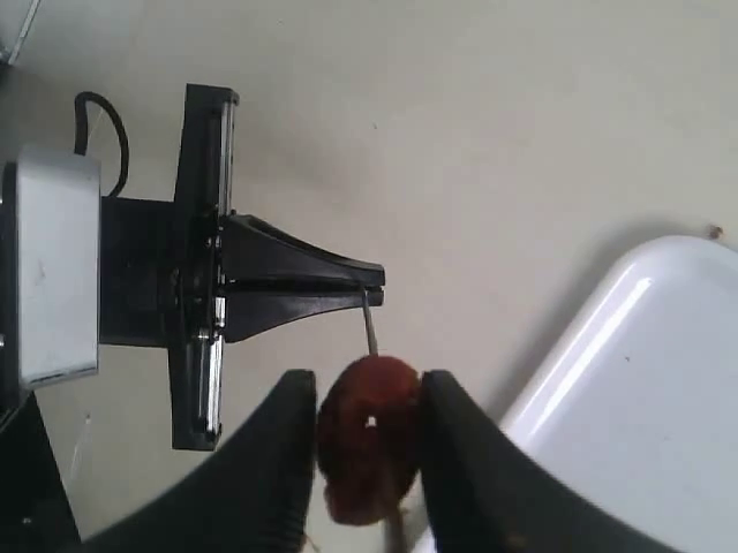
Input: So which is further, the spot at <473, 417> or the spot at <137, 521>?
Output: The spot at <473, 417>
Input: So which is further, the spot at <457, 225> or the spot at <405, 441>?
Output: The spot at <457, 225>
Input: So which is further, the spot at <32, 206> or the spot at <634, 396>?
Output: The spot at <634, 396>
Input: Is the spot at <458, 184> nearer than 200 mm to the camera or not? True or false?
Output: False
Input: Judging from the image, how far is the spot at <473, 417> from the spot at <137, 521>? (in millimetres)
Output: 53 mm
